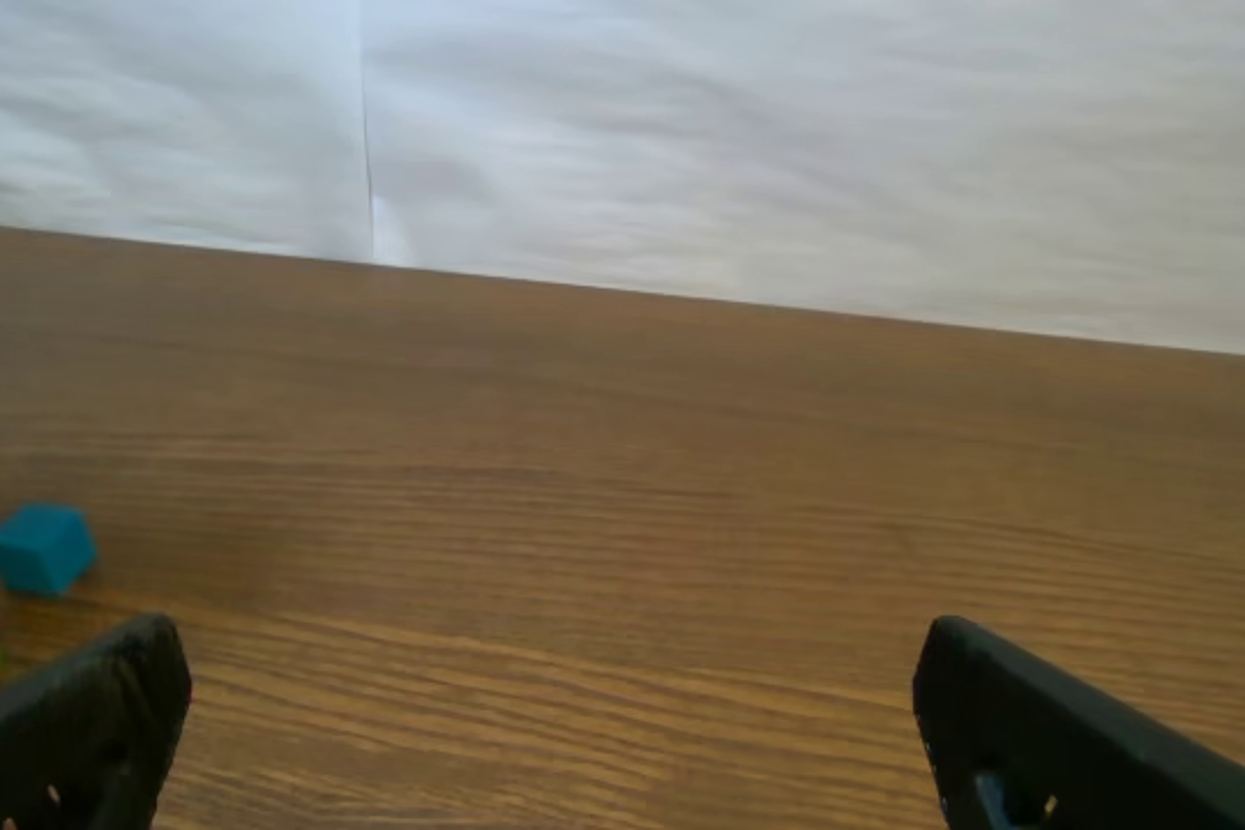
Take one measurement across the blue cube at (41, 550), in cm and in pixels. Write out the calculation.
True size ≈ 4.0 cm
Opposite edges: (41, 503), (41, 595)
Size in the image = 595 - 503 = 92 px
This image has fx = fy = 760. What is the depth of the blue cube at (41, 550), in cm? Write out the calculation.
Depth = focal length · true size / size in the image = 760 · 4.0 / 92 = 33.0 cm
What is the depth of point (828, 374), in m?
0.528
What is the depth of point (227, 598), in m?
0.326
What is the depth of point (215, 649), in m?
0.302
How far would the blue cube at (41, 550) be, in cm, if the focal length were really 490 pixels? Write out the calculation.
Depth = focal length · true size / size in the image = 490 · 4.0 / 92 = 21.3 cm
